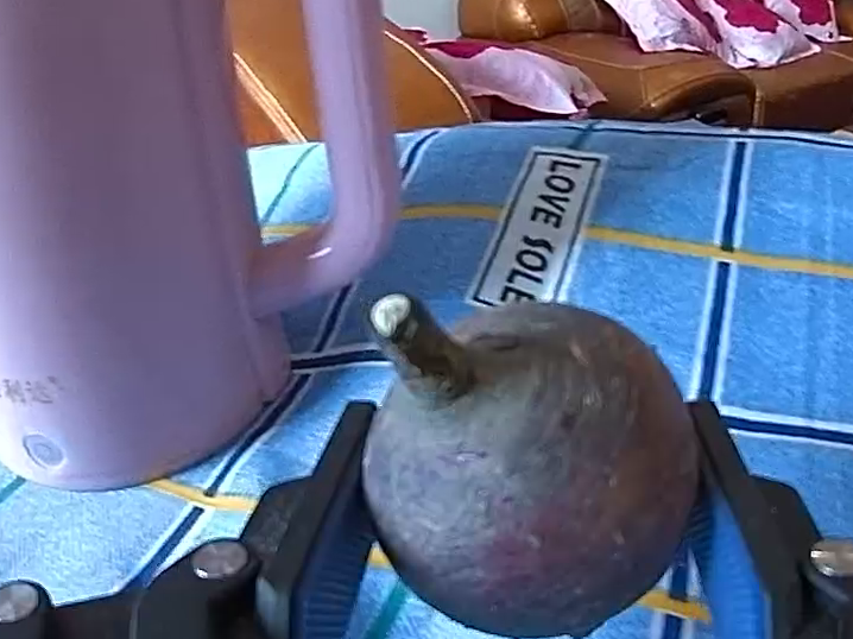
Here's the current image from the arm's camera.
**Question:** I'm wondering whether the dull purple-brown round fruit is less wide than 9.2 cm. Return a boolean.
**Answer:** true

**Question:** How far off is the dull purple-brown round fruit from whoever took this picture (cm)?
**Answer:** approximately 8.2 cm

